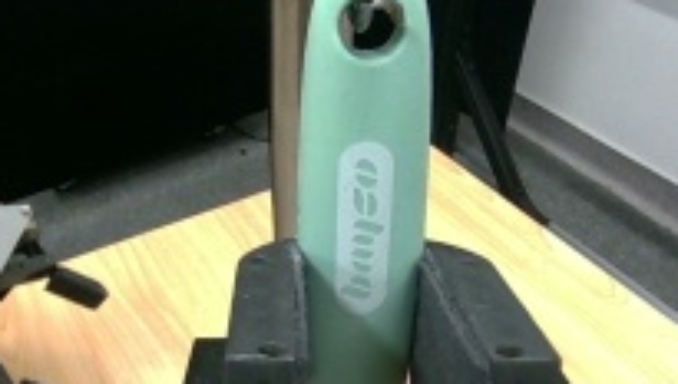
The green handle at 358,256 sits 9.6 cm from the camera.
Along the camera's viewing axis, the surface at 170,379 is 53.0 cm out.
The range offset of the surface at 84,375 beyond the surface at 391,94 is 44.1 cm.
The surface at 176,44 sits 165.3 cm from the camera.
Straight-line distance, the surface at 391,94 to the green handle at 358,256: 2.2 cm.
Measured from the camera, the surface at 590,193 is 182.5 cm away.
